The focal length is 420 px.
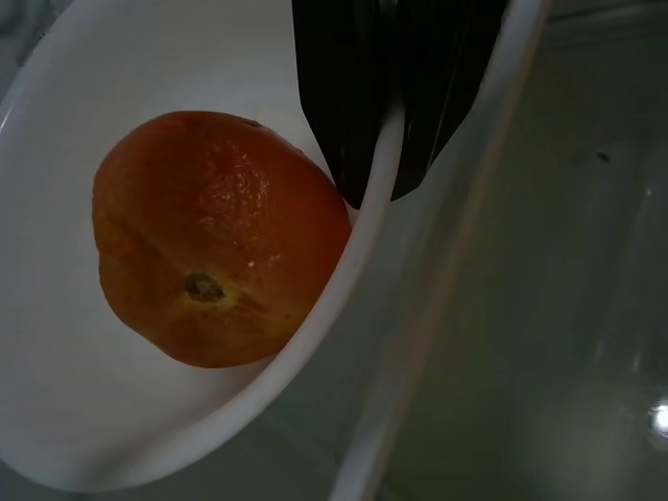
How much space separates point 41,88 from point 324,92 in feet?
0.478

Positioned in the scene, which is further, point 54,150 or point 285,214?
point 54,150

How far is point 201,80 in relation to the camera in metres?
0.148

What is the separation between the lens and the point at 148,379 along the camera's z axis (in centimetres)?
12.3

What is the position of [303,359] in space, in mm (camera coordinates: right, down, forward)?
(-5, 18, 73)

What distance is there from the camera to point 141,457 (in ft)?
0.288

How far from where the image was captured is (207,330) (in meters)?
0.095

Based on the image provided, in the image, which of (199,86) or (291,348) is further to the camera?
(199,86)

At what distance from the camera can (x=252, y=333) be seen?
9.5 centimetres

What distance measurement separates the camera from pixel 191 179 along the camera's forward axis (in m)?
0.090

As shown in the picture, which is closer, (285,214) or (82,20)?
(285,214)

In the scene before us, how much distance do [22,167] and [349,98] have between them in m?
0.148

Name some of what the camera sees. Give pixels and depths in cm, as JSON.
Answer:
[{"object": "white bowl", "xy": [126, 419], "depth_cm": 11.4}, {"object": "orange fruit", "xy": [214, 266], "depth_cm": 9.0}]

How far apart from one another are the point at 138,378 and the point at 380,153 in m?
0.101

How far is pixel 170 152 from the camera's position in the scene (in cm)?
9.2

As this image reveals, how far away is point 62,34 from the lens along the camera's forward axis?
0.498ft

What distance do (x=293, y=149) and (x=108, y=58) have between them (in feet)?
0.374

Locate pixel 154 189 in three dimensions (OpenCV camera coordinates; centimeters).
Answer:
(-4.0, -1.5, 9.1)
